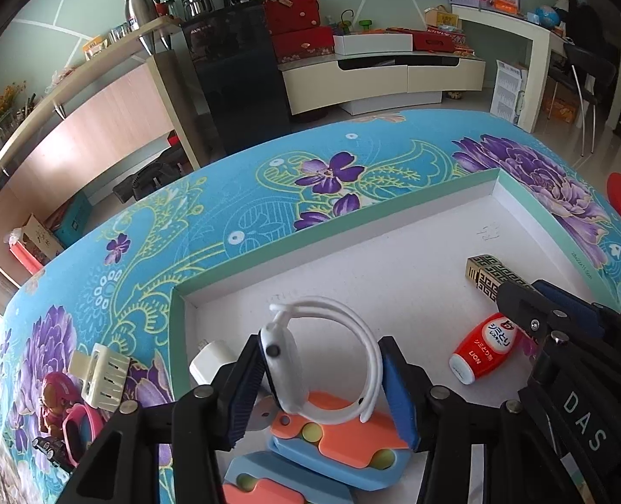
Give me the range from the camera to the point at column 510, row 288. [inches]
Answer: 4.1 inches
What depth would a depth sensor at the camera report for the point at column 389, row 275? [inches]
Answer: 6.9 inches
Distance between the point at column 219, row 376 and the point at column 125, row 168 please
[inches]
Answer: 66.0 inches
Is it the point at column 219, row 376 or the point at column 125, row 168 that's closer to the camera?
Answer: The point at column 219, row 376
